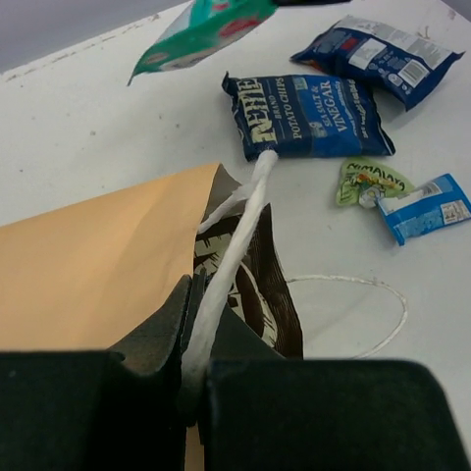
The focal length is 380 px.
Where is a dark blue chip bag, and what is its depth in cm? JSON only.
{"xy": [293, 115], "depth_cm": 48.0}
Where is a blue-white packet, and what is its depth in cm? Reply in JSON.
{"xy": [438, 205], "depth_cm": 45.0}
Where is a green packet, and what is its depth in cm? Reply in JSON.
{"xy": [367, 181], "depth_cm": 44.9}
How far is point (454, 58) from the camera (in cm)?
52.2
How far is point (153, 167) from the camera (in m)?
0.47
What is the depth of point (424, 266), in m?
0.44
